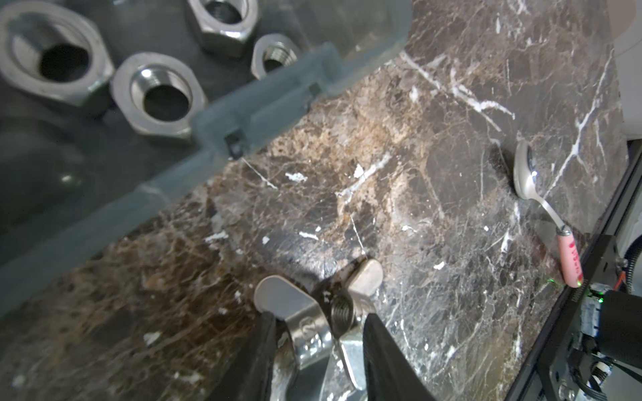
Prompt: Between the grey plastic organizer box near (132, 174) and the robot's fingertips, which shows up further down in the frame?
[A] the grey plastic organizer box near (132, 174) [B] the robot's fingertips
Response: B

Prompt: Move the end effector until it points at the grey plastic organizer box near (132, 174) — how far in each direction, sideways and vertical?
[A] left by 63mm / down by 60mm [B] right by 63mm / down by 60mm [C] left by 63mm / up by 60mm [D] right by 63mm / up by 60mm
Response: C

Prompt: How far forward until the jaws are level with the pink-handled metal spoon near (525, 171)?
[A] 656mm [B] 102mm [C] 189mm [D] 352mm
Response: B

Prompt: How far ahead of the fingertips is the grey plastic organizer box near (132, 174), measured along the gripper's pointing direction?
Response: 13mm

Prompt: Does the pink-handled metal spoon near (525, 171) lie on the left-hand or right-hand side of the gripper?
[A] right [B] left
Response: A

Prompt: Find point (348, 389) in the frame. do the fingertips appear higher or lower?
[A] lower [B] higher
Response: B

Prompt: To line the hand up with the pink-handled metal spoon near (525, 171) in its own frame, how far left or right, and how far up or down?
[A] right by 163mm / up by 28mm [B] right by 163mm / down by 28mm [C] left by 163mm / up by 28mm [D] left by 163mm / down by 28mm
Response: A

